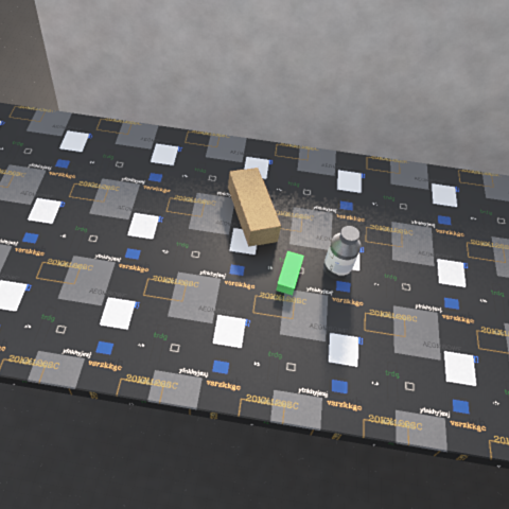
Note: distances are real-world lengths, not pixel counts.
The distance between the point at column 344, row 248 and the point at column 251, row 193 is 207 millimetres.
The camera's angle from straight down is 36°.
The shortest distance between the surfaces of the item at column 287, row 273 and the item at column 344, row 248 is 38 millimetres.
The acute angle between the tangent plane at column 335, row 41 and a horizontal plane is 90°.
